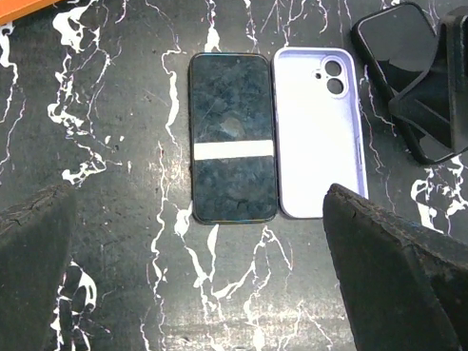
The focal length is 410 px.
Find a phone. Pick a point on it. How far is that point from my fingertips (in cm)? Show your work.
Where the fingertips would meet: at (199, 191), depth ~ 14.9 cm
Phone: at (234, 168), depth ~ 34.8 cm
Forward = object depth - fingertip depth = 34.8 - 14.9 = 19.9 cm
Right of the fingertips ~ 2.7 cm
Down from the fingertips ~ 0.5 cm
Straight-line distance = sqrt(forward**2 + right**2 + down**2) = sqrt(19.9**2 + 2.7**2 + 0.5**2) = 20.1 cm
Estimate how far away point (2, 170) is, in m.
0.325
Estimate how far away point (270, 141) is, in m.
0.357
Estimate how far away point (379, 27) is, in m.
0.392
